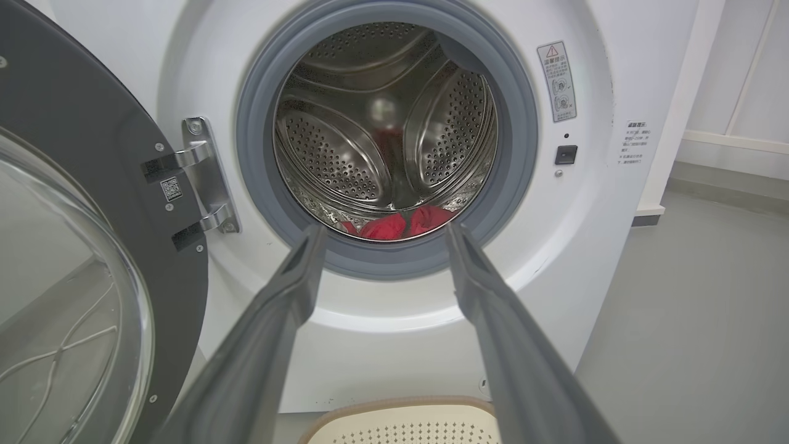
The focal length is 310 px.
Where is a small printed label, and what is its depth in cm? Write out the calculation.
Location: (551, 53)
Edges: (550, 44), (567, 118)
Span in the image = √((567 − 550)² + (118 − 44)²) = 76 px
Actual span ≈ 8.1 cm
Distance = focal length × actual span ÷ span in the image = 310 × 8.1 ÷ 76 = 33.0 cm
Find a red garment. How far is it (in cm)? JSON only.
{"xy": [384, 229], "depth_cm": 54.1}
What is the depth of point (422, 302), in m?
0.46
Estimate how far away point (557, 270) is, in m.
0.41
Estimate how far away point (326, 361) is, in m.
0.49
